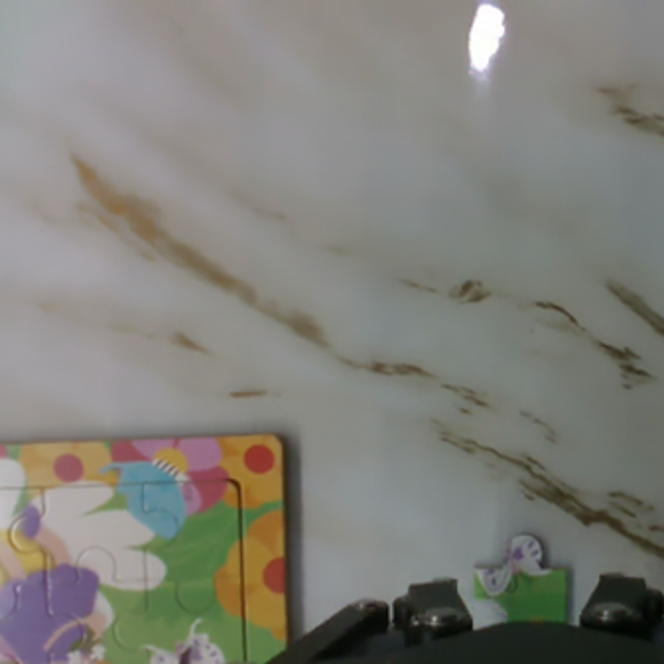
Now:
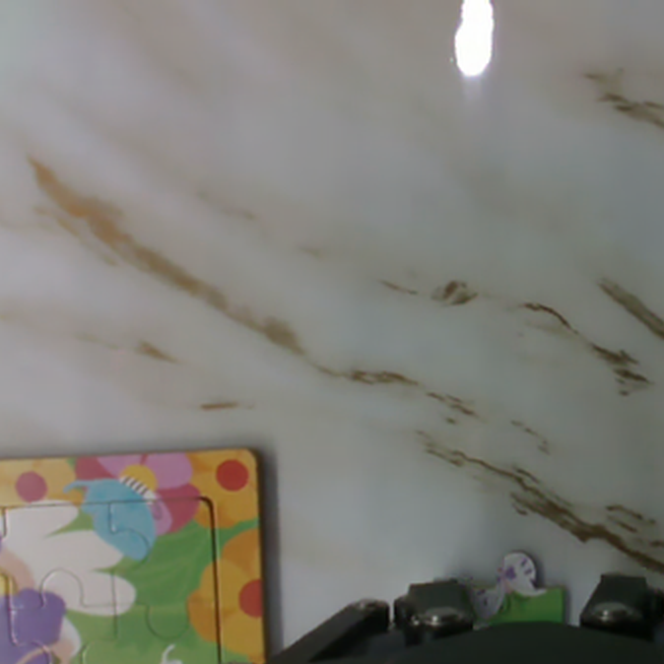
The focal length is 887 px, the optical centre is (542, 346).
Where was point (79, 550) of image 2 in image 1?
[114, 528]
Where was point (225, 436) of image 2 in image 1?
[253, 422]
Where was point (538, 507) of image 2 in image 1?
[545, 493]
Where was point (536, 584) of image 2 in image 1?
[542, 564]
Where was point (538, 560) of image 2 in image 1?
[544, 542]
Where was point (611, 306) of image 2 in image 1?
[617, 305]
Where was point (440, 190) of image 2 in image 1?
[457, 194]
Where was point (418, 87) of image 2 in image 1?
[438, 97]
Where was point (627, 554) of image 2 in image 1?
[628, 538]
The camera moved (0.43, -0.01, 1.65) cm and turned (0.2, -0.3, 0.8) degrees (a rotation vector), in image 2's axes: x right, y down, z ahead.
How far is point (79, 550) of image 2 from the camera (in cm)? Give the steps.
Same point in image 1: (114, 528)
Lens distortion: small
With the camera's turn undone = (114, 528) rotated by (-0.2, 0.3, -0.8) degrees = (122, 537)
Parallax in x = 122 - 79 = 43 px
Pixels from centre = 122 - 542 = -420 px
Depth = (focal length × move right - pixels from centre × move ahead) / parallax = (887 × 0.43 - (-420) × 1.65) / 43 = (381.41 - (-693)) / 43 = 1074.41 / 43 = 25.0 cm
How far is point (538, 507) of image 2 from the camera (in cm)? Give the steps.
Same point in image 1: (545, 493)
Lens distortion: small
With the camera's turn undone = (545, 493) rotated by (-0.2, 0.3, -0.8) degrees = (552, 496)
Parallax in x = 552 - 538 = 14 px
Pixels from centre = 552 - 542 = 10 px
Depth = (focal length × move right - pixels from centre × move ahead) / parallax = (887 × 0.43 - 10 × 1.65) / 14 = (381.41 - 16.5) / 14 = 364.91 / 14 = 26.1 cm
